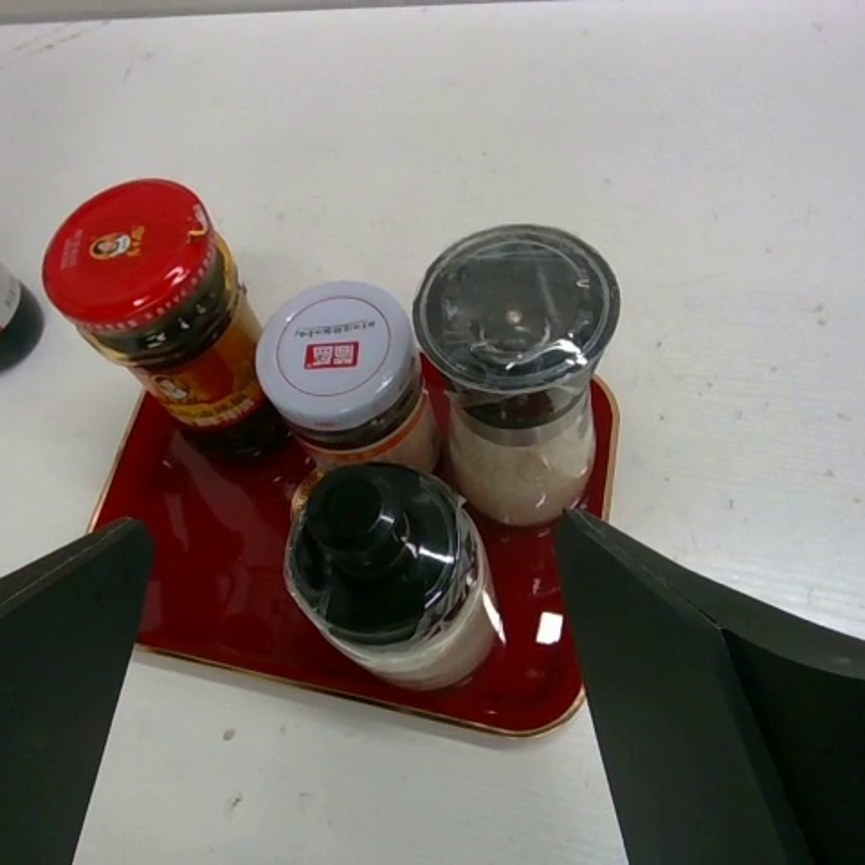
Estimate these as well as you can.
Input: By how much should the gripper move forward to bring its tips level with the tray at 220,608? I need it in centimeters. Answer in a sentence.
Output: I'd say 7.3 cm.
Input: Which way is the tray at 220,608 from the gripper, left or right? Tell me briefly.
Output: Going by the photo, left.
